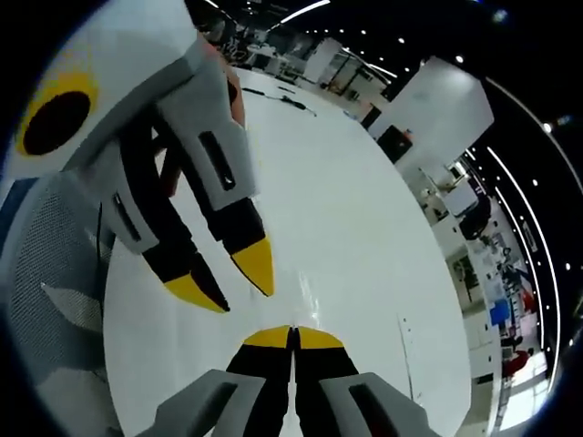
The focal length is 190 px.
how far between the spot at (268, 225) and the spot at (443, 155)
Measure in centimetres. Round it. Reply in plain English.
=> As the crow flies, the spot at (268, 225) to the spot at (443, 155) is 223 centimetres.
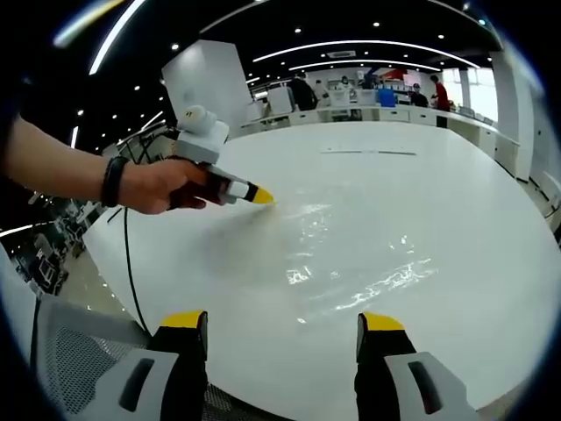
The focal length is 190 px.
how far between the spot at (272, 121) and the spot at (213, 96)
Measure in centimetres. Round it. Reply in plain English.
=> As the crow flies, the spot at (272, 121) to the spot at (213, 96) is 88 centimetres.
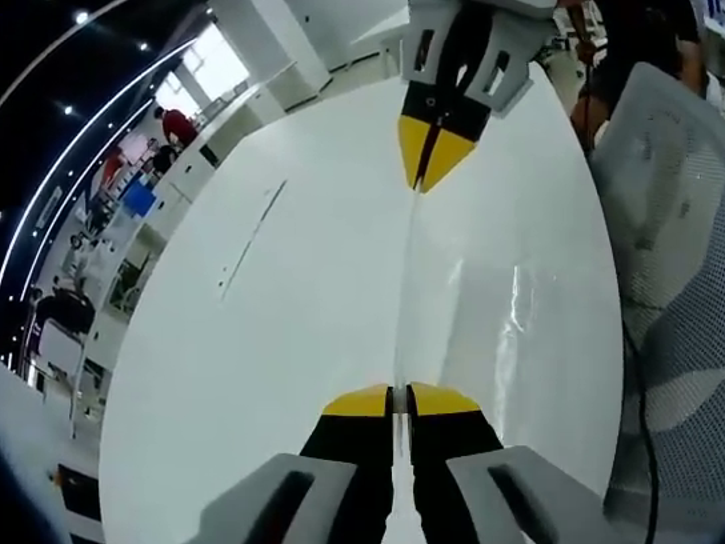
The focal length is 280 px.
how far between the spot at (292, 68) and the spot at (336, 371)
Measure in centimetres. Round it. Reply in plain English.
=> As the crow flies, the spot at (292, 68) to the spot at (336, 371) is 403 centimetres.
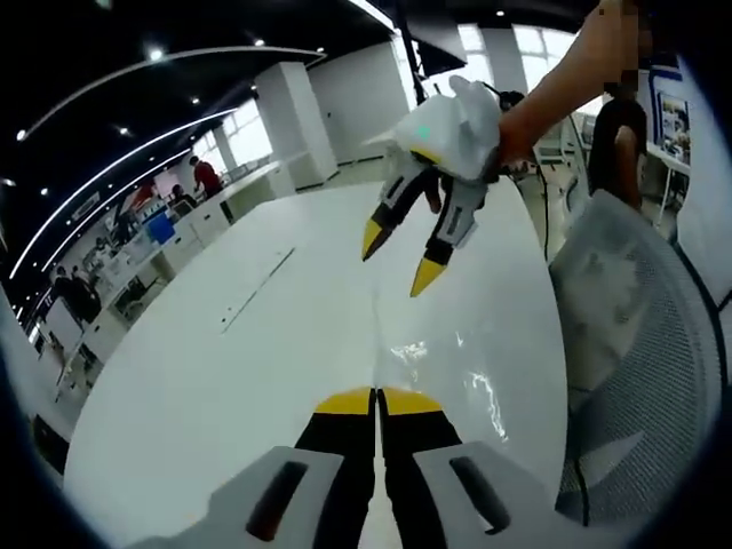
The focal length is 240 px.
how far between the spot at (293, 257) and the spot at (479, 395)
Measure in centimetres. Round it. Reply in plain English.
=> As the crow flies, the spot at (293, 257) to the spot at (479, 395) is 51 centimetres.
